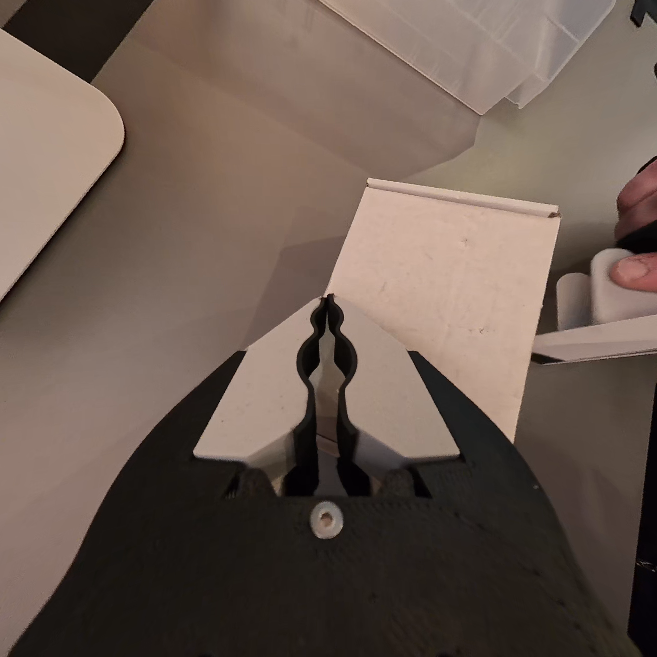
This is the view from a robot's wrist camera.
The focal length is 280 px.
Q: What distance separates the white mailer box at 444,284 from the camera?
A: around 5.4 inches
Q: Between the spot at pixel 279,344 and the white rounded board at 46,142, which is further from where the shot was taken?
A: the white rounded board at 46,142
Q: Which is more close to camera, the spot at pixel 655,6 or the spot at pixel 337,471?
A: the spot at pixel 337,471
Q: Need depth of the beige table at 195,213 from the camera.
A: around 7.1 inches
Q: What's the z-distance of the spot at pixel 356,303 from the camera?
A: around 5.8 inches
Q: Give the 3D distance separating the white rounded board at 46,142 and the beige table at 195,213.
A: around 3.3 inches
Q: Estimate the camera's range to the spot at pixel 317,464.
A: around 7.4 inches
